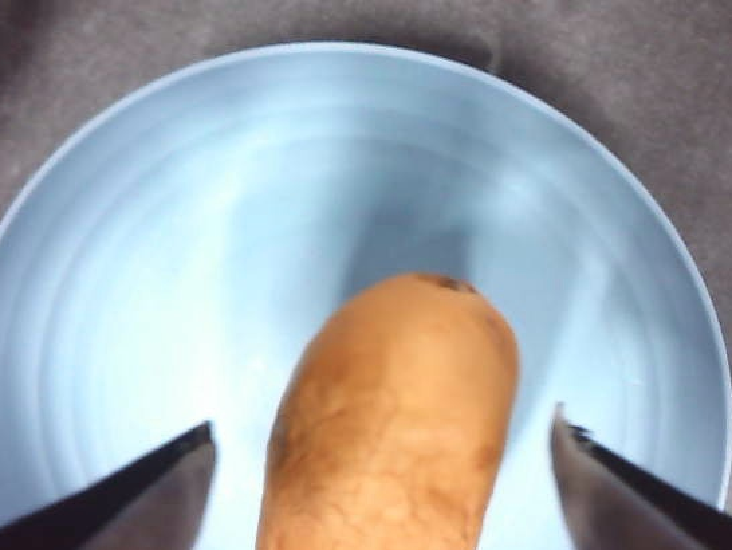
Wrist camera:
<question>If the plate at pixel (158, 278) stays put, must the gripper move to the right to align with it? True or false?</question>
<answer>false</answer>
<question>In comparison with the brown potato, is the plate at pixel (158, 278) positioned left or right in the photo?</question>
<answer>left</answer>
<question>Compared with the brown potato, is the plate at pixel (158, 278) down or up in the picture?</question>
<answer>up</answer>
